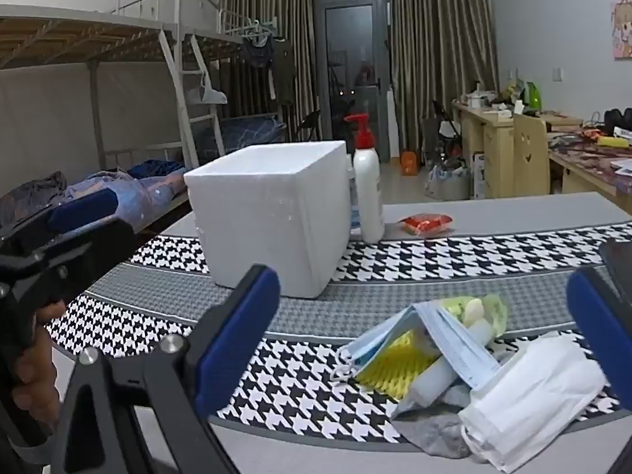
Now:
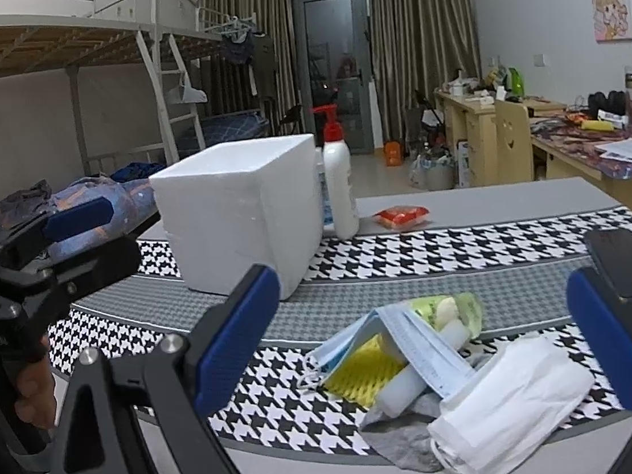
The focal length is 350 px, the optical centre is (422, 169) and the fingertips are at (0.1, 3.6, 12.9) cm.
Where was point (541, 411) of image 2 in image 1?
[560, 402]
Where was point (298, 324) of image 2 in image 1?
[328, 321]
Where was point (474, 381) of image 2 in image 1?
[500, 373]
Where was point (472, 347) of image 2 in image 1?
[495, 346]
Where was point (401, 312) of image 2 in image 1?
[435, 309]
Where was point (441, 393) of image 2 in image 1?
[471, 383]
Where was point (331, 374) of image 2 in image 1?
[364, 367]
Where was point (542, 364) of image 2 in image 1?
[562, 360]
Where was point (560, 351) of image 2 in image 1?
[577, 349]
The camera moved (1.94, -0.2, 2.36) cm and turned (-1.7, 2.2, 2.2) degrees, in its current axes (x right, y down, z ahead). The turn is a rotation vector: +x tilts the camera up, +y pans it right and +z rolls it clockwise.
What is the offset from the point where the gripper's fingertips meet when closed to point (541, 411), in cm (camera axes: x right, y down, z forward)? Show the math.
In image 1: (560, 402)
Lens distortion: large, but it has little effect on this depth
Without the rotation = (560, 402) rotated by (1.7, -2.2, -2.2) degrees = (551, 379)
Shift in y = 379 − 411 = -32 px
Pixels from centre = 379 − 169 = 210 px
Depth = (focal length × move down − pixels from centre × move ahead) ÷ shift = (350 × (-0.2) − 210 × 2.36) ÷ (-32) = (-70 − 495.6) ÷ (-32) = -565.6 ÷ (-32) = 17.7 cm
Right of the camera ≈ 7.7 cm
Down from the camera ≈ 15.7 cm
From the fingertips = (right, down, depth) − fingertips = (7.7, 15.7, 17.7) − (0.1, 3.6, 12.9) = (7.6, 12.1, 4.8) cm
If I closed now, would that point be between the fingertips? no
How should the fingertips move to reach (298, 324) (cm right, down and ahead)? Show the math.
In image 1: (328, 321)
Lens distortion: too large to triangulate
Depth by eye ≈ 31.8 cm
Right of the camera ≈ -12.7 cm
Down from the camera ≈ 15.9 cm
From the fingertips = (right, down, depth) − fingertips = (-12.7, 15.9, 31.8) − (0.1, 3.6, 12.9) = (-12.8, 12.3, 18.9) cm
If I closed now, would that point be between the fingertips? no
